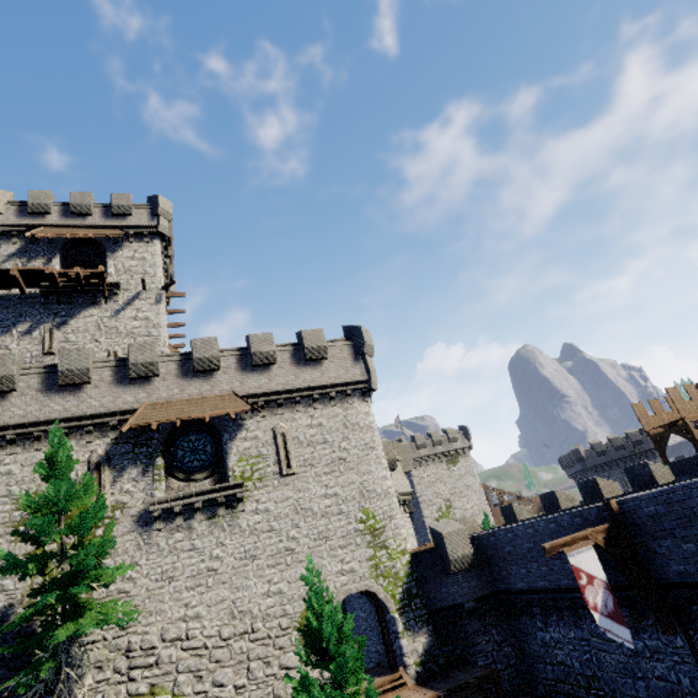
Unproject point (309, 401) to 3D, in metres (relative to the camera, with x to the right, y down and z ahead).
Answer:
(-2.17, 2.85, 26.13)

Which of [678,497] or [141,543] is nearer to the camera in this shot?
[678,497]

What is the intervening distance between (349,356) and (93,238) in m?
20.4

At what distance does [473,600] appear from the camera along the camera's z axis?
74.1 ft

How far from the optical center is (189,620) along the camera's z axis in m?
20.2

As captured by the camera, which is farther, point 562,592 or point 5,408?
point 5,408

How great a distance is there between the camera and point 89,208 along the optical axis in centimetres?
3275

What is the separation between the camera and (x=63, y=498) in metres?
16.9

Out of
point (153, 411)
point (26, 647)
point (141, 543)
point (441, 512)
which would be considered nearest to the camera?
point (26, 647)

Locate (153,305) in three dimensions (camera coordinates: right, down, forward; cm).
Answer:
(-1335, -303, 3183)

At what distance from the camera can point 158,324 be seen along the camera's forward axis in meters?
31.3

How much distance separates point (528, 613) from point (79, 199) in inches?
1459

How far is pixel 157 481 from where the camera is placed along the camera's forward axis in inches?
865

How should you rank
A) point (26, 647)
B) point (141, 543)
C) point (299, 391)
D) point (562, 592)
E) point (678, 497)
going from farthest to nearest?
point (299, 391) > point (141, 543) > point (562, 592) > point (26, 647) > point (678, 497)

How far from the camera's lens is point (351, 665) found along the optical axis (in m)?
13.9

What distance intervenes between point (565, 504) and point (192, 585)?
1844 cm

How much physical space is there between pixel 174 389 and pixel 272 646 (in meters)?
12.4

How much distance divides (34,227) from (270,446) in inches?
902

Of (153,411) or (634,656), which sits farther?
(153,411)

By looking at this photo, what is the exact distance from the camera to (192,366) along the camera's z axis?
24661 millimetres

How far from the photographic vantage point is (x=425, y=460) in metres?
61.9

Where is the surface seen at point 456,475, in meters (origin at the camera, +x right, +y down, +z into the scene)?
(14.28, 16.62, 62.44)

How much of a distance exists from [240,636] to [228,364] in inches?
487
